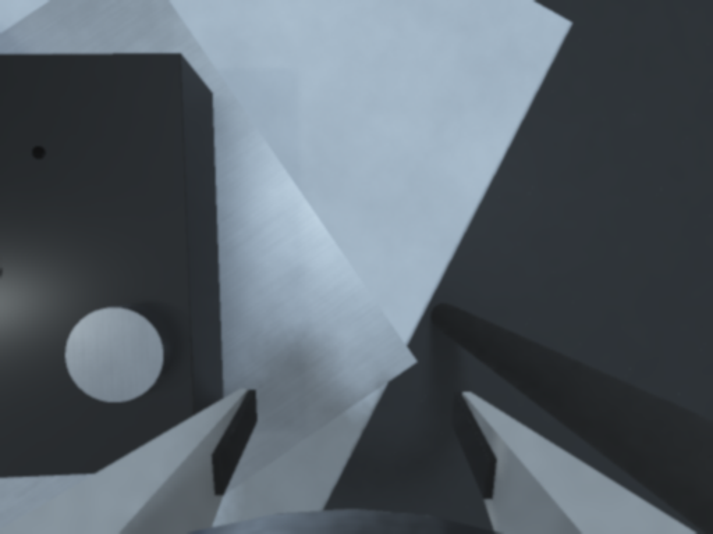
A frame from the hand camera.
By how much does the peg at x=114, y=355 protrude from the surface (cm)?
1
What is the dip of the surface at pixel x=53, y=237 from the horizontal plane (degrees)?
0
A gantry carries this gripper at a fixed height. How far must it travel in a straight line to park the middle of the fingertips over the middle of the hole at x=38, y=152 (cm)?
17
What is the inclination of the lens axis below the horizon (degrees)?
88
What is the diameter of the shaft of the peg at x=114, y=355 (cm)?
4
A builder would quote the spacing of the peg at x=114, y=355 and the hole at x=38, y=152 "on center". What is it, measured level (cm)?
10
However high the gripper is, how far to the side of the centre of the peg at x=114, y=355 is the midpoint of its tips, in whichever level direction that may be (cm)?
10
